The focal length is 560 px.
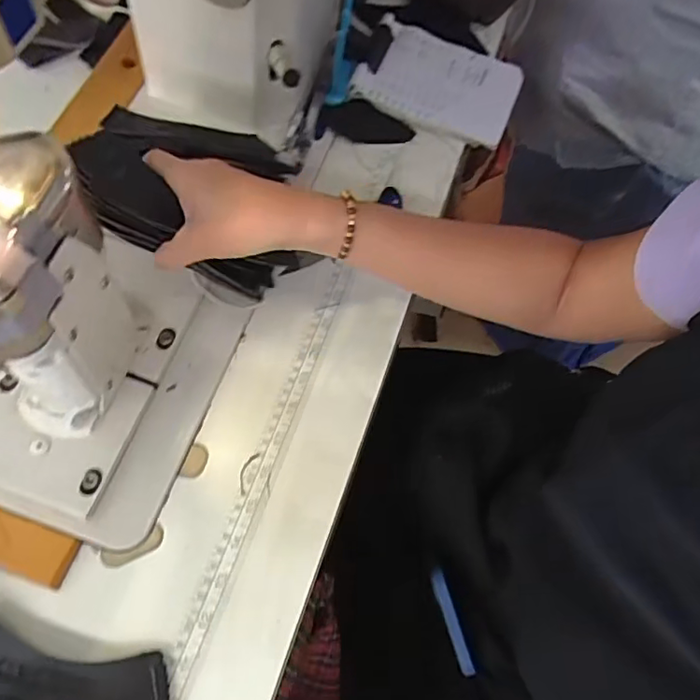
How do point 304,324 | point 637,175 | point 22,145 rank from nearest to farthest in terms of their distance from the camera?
1. point 22,145
2. point 304,324
3. point 637,175

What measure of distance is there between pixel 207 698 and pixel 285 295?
0.281 m

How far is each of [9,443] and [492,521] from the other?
1.120 ft

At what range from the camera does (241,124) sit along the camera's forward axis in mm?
514

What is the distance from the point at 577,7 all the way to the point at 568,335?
0.418 m

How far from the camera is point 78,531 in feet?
1.168

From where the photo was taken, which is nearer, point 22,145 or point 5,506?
point 22,145

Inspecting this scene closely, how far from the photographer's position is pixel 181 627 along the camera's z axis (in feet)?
1.114

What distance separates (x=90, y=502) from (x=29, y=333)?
14.2cm

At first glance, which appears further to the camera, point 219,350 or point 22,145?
point 219,350

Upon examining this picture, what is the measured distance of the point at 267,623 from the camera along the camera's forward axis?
342 millimetres

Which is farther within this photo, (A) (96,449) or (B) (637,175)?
(B) (637,175)

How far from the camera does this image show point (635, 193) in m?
0.710

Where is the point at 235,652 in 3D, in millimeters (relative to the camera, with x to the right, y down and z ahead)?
(-71, 187, 334)

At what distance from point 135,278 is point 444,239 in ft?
0.741

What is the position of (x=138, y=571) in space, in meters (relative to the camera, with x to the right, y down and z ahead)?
(-0.138, 0.145, 0.354)

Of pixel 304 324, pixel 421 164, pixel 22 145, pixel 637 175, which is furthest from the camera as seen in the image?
pixel 637 175

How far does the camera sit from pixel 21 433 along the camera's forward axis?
36.7 cm

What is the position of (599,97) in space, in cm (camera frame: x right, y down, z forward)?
(28.4, -28.7, 66.7)

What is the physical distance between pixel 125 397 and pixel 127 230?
11.4 centimetres

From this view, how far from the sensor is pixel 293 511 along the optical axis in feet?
1.228

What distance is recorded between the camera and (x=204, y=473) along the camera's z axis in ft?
1.265

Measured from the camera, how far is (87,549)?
357mm
